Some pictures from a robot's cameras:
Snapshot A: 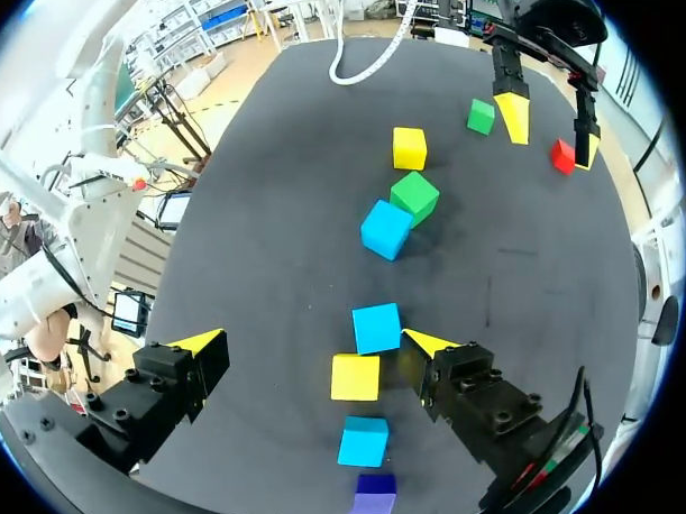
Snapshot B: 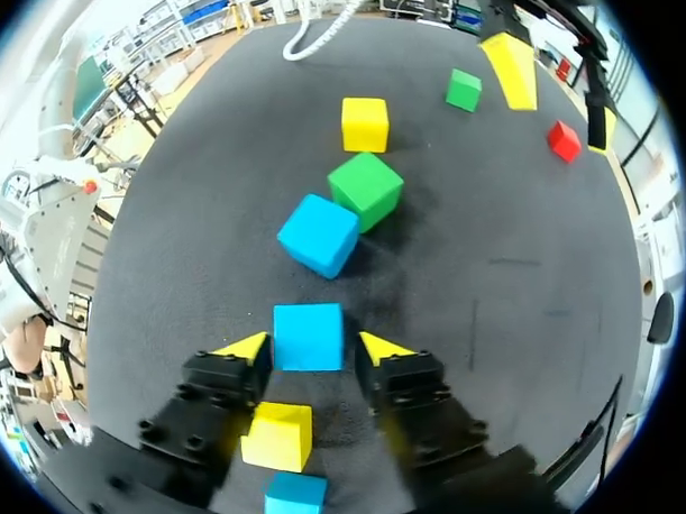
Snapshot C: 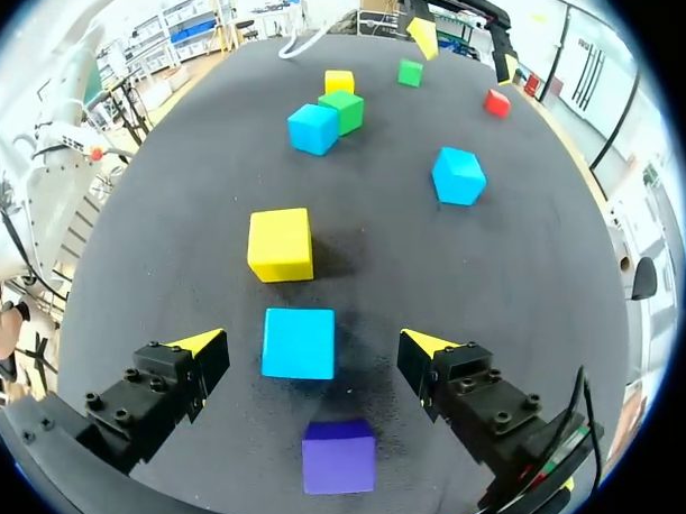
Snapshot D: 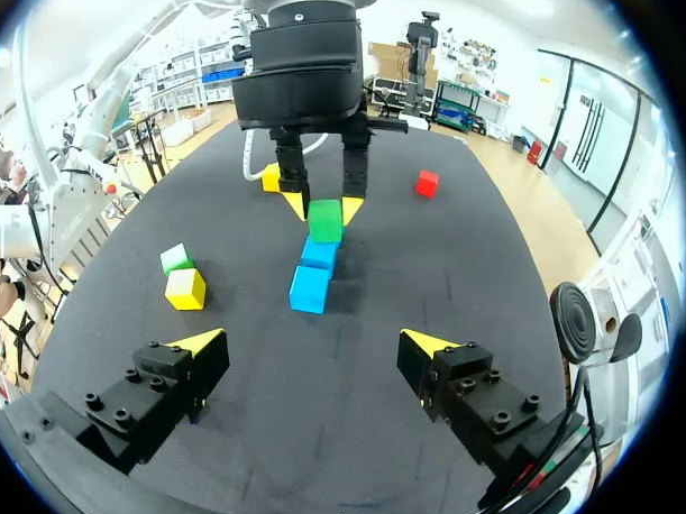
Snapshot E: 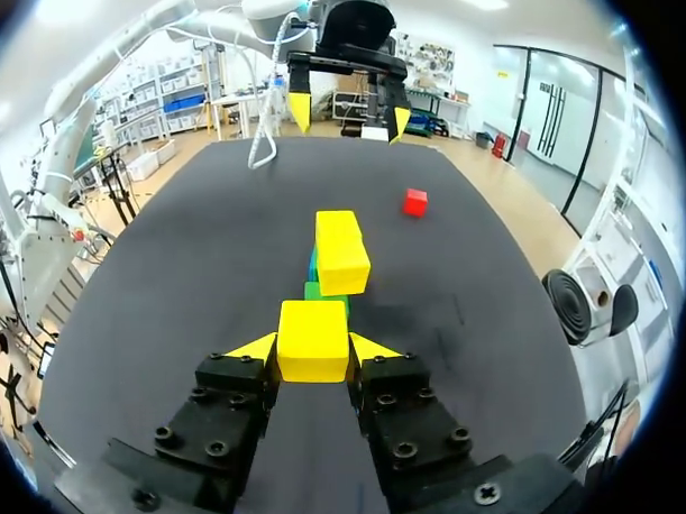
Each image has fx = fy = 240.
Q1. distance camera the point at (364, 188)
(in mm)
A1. 396

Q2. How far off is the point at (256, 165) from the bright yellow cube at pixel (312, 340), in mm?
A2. 405

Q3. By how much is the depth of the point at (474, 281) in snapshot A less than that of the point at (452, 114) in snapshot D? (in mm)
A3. 2976

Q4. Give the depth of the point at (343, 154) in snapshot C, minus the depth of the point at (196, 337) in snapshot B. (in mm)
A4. 55

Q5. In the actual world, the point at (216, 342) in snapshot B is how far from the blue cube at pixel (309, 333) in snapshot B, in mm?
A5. 72

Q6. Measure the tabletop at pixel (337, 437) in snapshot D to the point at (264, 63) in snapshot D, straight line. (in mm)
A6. 258

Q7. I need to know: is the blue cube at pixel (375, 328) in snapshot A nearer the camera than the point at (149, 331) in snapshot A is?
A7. Yep.

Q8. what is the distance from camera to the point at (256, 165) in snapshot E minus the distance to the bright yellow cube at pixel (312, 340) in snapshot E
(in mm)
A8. 315

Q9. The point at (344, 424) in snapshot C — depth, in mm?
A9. 96

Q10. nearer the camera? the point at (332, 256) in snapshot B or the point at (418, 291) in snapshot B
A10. point at (332, 256) in snapshot B

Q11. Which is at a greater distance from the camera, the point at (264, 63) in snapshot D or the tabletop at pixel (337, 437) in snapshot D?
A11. tabletop at pixel (337, 437) in snapshot D

